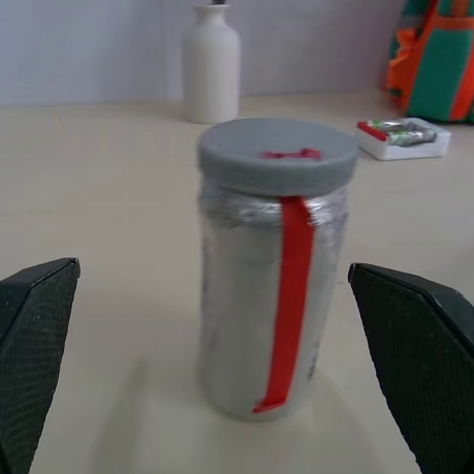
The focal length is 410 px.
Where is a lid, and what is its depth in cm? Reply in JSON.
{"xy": [274, 157], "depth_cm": 11.5}
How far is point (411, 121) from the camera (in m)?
0.468
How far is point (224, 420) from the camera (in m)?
0.161
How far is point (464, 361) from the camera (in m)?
0.063
